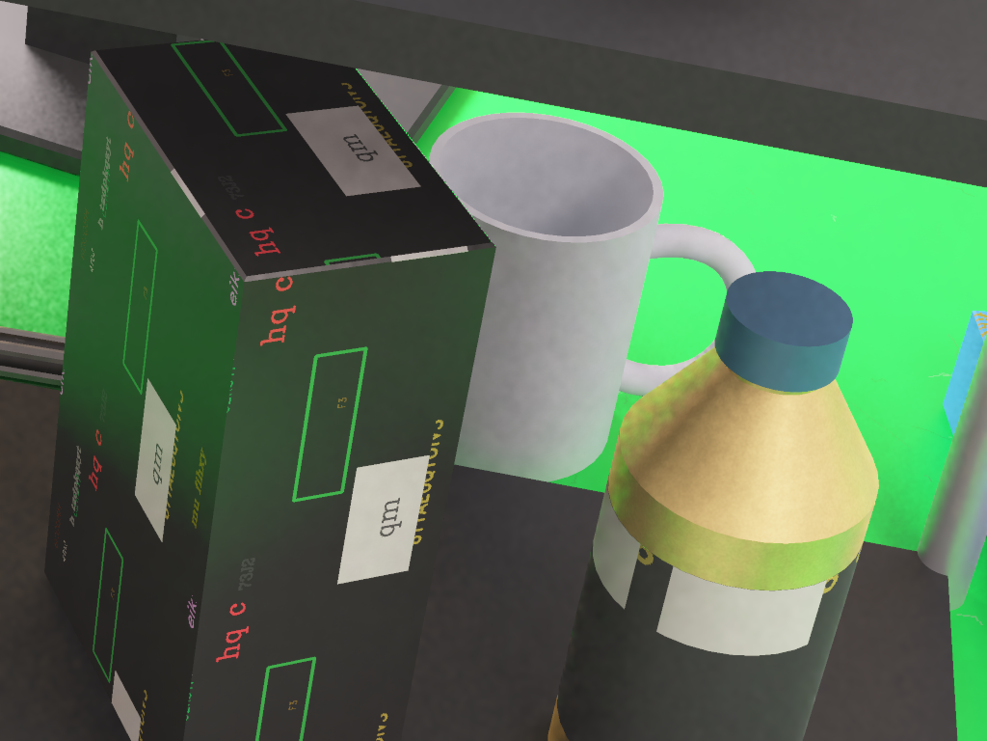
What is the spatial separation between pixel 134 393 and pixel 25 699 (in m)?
0.10

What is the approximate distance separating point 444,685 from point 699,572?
11.1 centimetres

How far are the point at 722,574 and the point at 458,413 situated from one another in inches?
2.87

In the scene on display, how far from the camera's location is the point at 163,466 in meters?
0.66

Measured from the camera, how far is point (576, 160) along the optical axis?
2.803 feet

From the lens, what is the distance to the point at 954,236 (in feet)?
3.29

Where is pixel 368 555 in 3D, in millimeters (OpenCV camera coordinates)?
(-29, 43, 668)

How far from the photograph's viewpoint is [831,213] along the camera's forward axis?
3.283 feet

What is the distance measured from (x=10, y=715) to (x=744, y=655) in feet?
0.61

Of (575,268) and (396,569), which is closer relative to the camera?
(396,569)

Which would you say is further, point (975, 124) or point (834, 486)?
point (834, 486)

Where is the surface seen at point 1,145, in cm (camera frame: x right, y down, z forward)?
(-16.4, -7.5, 94.3)

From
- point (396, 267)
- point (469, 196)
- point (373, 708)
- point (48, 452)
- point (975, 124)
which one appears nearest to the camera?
point (975, 124)

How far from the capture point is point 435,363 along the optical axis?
0.64 m

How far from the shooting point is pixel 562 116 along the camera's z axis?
102.5 centimetres

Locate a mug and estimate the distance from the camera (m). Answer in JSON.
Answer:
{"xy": [560, 285], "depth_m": 0.805}

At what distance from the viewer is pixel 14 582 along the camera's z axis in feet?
2.48

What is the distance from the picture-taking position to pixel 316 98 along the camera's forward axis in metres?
0.66
